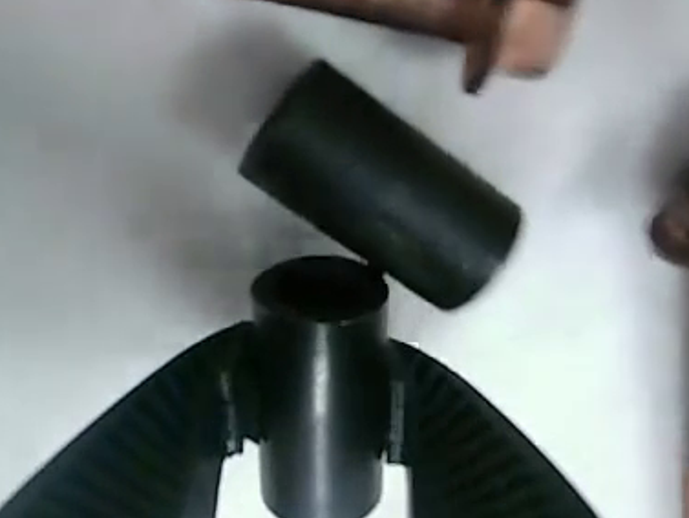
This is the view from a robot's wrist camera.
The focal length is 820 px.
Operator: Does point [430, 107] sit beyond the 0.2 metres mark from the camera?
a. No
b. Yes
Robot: a
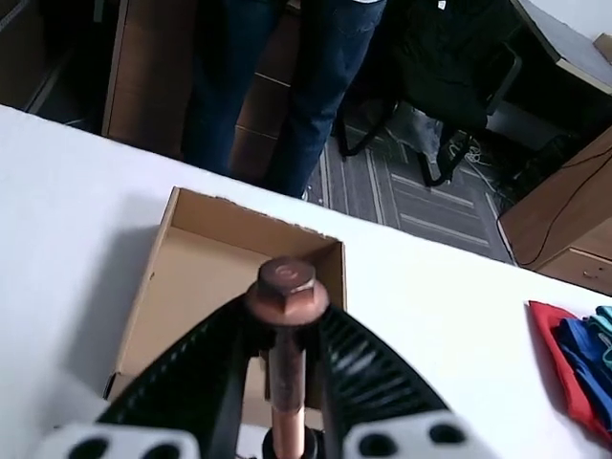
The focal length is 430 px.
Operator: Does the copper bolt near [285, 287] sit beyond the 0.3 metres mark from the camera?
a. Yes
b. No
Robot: b
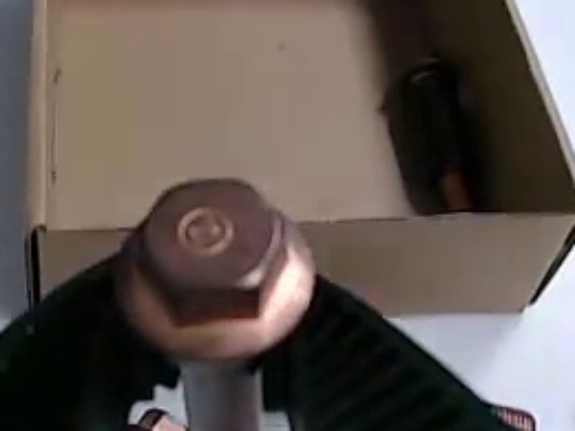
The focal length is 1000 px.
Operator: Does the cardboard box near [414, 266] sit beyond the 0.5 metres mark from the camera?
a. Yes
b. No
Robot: b
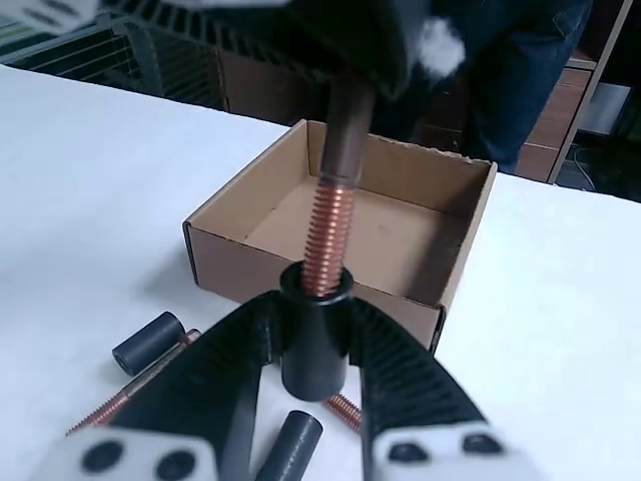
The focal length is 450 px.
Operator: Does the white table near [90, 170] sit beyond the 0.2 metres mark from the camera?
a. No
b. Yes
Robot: b
